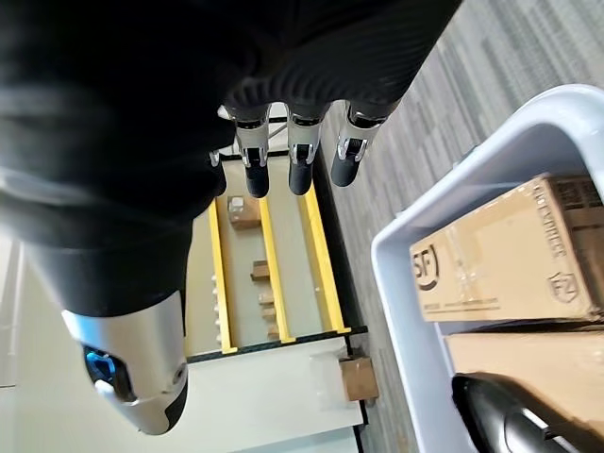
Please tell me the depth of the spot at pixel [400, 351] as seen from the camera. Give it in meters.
Its depth is about 0.464 meters.
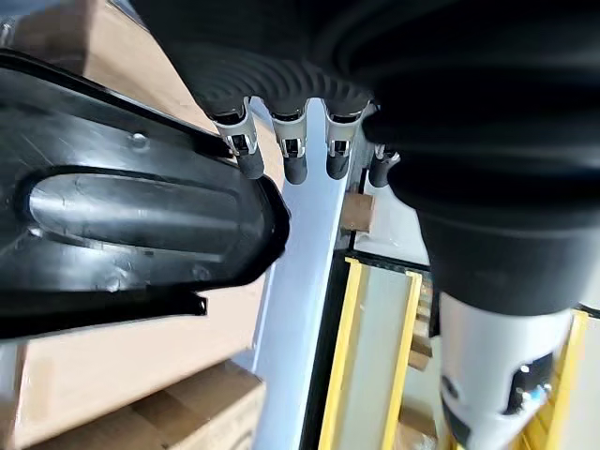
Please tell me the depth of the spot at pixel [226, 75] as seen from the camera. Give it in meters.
Its depth is about 0.081 meters.
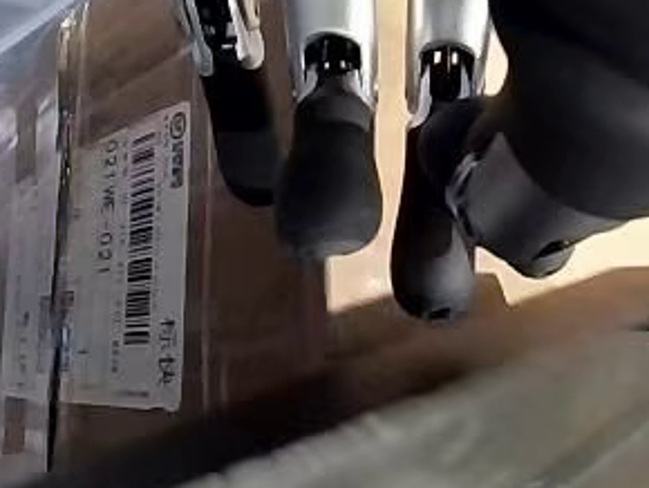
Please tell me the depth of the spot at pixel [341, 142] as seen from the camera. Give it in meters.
Its depth is about 0.120 meters.
